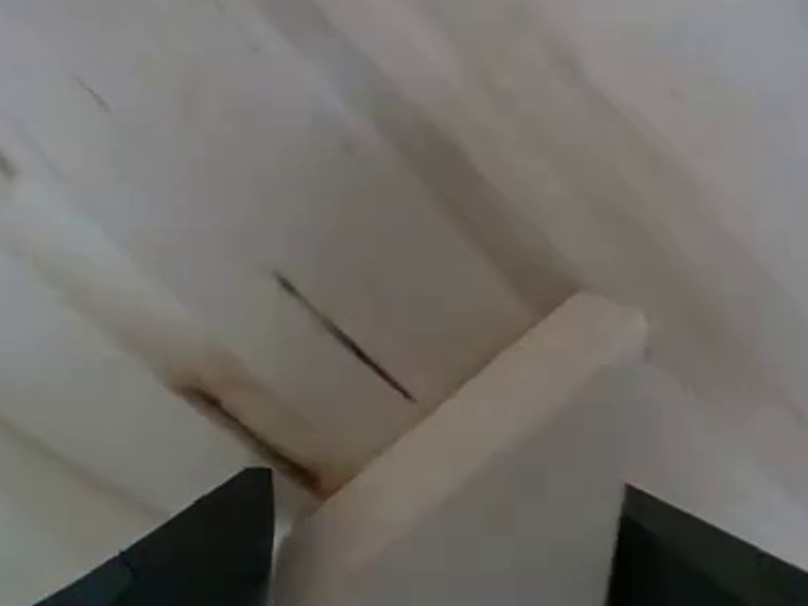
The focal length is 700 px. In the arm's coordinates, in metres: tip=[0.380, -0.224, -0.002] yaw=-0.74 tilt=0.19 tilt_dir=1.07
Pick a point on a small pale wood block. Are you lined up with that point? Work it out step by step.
Small pale wood block: pixel (451, 557)
Going straight down, the gripper lands at: (422, 494)
Error right in the picture ≈ 0.003 m
Error up in the picture ≈ 0.001 m
Picture right, in the arm's axes = (cos(yaw), sin(yaw)) = (cos(-0.74), sin(-0.74)) = (0.738, -0.674)
Picture up, in the arm's axes = (-sin(yaw), cos(yaw)) = (0.674, 0.738)
Move = error right · picture right + error up · picture up = 0.003 · (0.738, -0.674) + 0.001 · (0.674, 0.738) = (0.003, -0.001) m
New position = tip + move = (0.380, -0.224) + (0.003, -0.001) = (0.383, -0.225) m
Length of the move = √(0.003² + (-0.001)²) = 0.003 m
Lined up (within 0.02 m)? 0.003 < 0.02, so yes
